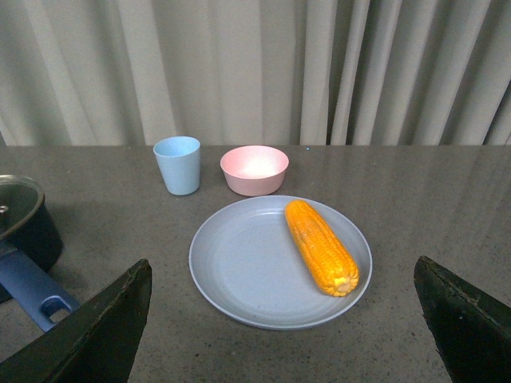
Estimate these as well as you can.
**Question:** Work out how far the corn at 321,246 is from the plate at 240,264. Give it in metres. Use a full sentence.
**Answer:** The Euclidean distance from the corn at 321,246 to the plate at 240,264 measures 0.106 metres.

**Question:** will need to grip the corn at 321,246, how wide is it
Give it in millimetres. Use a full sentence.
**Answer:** The real width of the corn at 321,246 is roughly 50 millimetres.

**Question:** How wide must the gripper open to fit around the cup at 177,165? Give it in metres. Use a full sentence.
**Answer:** To grasp the cup at 177,165, the gripper must open about 0.066 metres.

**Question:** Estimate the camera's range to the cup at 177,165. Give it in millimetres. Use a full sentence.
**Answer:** From the lens, the cup at 177,165 is about 505 millimetres away.

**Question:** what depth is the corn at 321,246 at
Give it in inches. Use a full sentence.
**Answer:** The corn at 321,246 sits 14.6 inches from the camera.

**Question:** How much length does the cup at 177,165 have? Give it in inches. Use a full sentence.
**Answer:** The length of the cup at 177,165 is about 4.0 inches.

